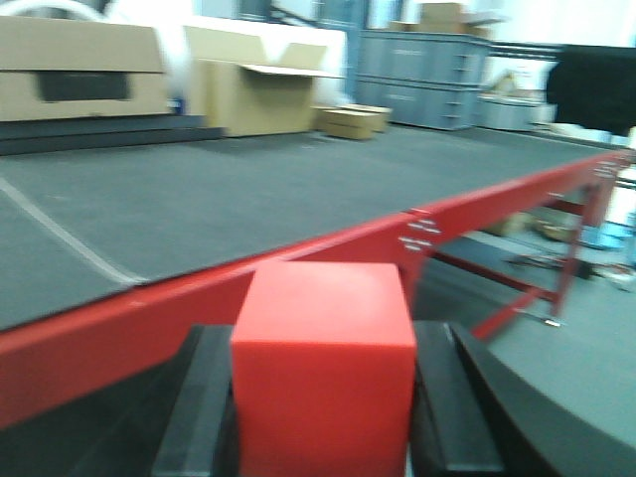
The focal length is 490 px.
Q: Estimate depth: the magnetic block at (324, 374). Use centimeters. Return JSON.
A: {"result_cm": 9.1}
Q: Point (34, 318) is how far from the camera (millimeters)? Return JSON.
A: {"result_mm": 540}
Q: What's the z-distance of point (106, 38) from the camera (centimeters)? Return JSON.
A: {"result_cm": 125.5}
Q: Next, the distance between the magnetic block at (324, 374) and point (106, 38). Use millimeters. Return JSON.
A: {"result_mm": 1372}
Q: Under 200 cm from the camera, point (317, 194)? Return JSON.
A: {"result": true}
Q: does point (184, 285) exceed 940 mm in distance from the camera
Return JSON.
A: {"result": false}
